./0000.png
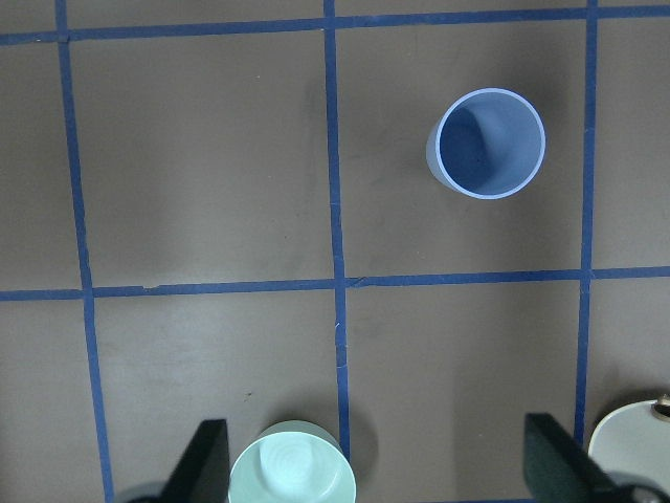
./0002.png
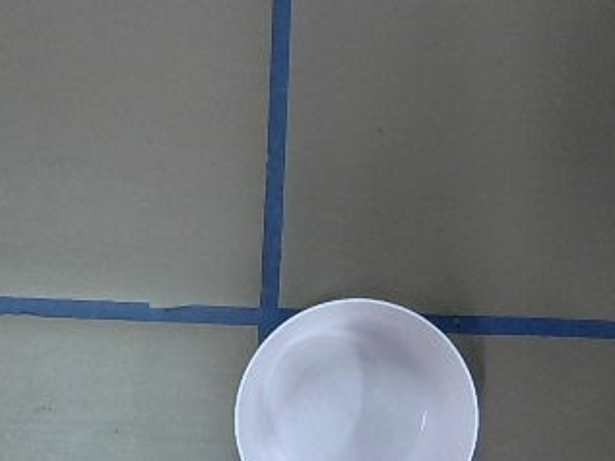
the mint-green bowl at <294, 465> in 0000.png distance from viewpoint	49 cm
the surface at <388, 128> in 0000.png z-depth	45 cm
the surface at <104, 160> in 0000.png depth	45 cm
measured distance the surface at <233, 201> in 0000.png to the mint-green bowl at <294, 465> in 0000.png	27 cm
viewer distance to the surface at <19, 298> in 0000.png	47 cm
